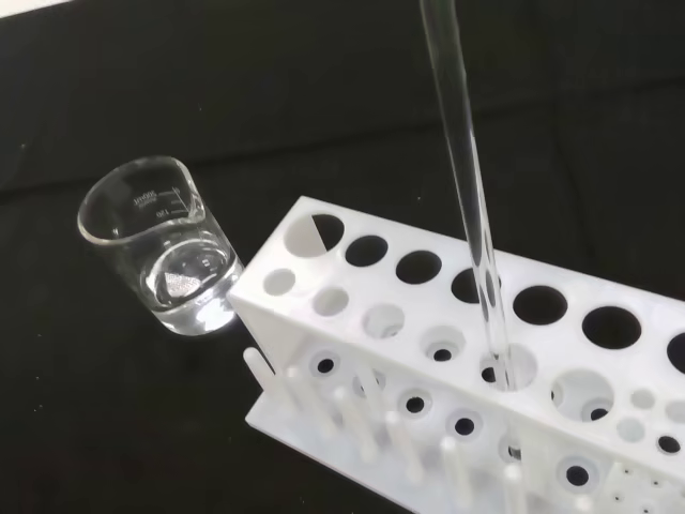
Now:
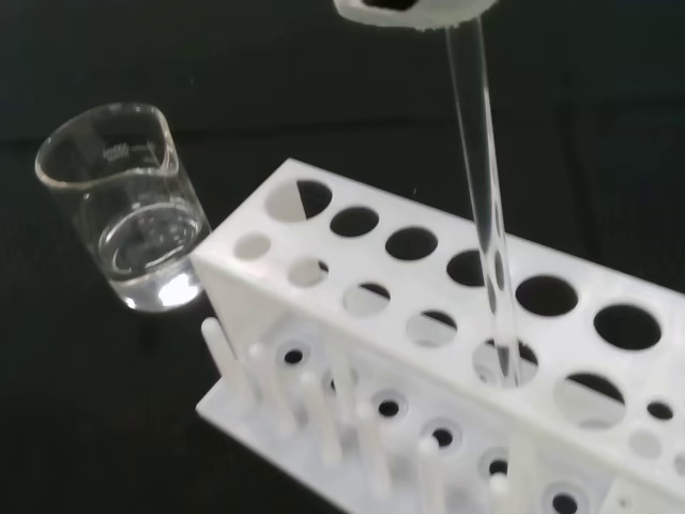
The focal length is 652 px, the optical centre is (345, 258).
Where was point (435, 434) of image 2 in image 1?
[457, 425]
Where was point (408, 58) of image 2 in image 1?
[398, 63]
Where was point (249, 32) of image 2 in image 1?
[246, 51]
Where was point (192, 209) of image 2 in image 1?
[219, 241]
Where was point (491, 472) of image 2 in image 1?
[510, 454]
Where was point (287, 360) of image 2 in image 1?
[320, 370]
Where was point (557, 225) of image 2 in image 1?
[551, 218]
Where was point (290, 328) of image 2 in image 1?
[320, 342]
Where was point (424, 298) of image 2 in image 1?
[433, 316]
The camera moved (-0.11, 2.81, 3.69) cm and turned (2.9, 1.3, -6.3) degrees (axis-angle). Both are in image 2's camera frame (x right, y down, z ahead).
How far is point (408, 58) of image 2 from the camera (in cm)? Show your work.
Match in image 1: (398, 63)
Lens distortion: small
Without the rotation = (398, 63) rotated by (-2.9, -1.3, 6.3) degrees = (401, 105)
Parallax in y = 105 - 58 = 47 px
Pixels from centre = 105 - 258 = -153 px
Depth = (focal length × move down - pixels from centre × move ahead) / parallax = (652 × 2.81 - (-153) × 3.69) / 47 = (1832.12 - (-564.57)) / 47 = 2396.69 / 47 = 51.0 cm
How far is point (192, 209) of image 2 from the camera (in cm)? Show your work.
Match in image 1: (219, 241)
Lens distortion: small
Without the rotation = (219, 241) rotated by (-2.9, -1.3, 6.3) degrees = (205, 259)
Parallax in y = 259 - 209 = 50 px
Pixels from centre = 259 - 258 = 1 px
Depth = (focal length × move down - pixels from centre × move ahead) / parallax = (652 × 2.81 - 1 × 3.69) / 50 = (1832.12 - 3.69) / 50 = 1828.43 / 50 = 36.6 cm
